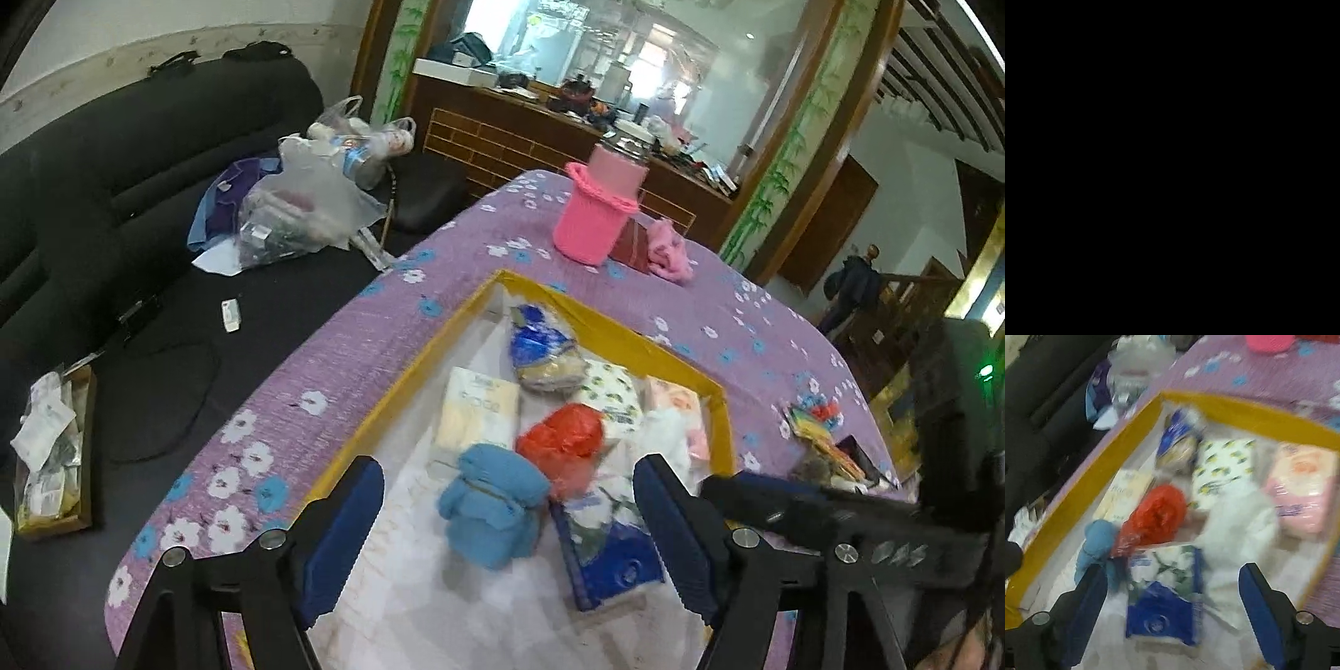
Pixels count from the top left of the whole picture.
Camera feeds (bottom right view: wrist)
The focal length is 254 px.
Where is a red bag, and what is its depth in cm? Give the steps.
Pixel: (1156, 515)
Edges: (1130, 554), (1180, 489)
Size in the image = sqrt((1180 - 1130)^2 + (554 - 489)^2) = 82 px
Real size: about 6.4 cm
Distance from the camera = focal length * real size / size in the image = 254 * 6.4 / 82 = 19.8 cm
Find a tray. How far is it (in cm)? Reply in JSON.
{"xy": [1267, 413], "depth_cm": 20.1}
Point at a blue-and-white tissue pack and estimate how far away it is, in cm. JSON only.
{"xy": [1165, 594], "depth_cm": 16.5}
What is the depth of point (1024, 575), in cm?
23.8
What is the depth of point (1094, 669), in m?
0.181
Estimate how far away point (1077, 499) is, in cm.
25.8
